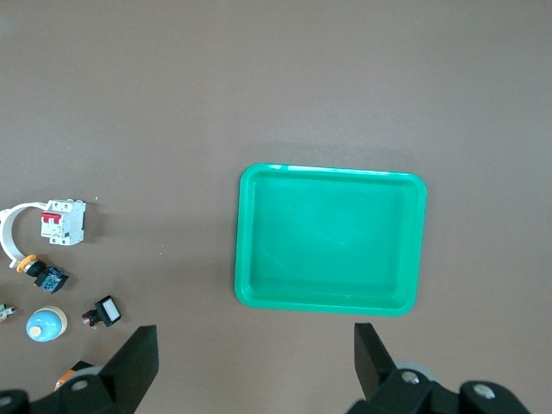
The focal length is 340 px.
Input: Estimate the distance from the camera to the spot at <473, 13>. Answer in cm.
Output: 58.7 cm or so.
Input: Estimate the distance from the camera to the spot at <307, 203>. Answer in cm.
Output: 62.3 cm or so.
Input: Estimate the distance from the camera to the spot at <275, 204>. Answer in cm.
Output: 62.3 cm or so.
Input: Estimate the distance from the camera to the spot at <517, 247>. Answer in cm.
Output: 62.5 cm or so.
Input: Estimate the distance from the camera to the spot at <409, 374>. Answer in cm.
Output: 10.4 cm or so.
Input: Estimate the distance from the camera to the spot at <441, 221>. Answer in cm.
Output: 62.2 cm or so.
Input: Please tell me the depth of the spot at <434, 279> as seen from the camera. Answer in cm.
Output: Roughly 63.2 cm.
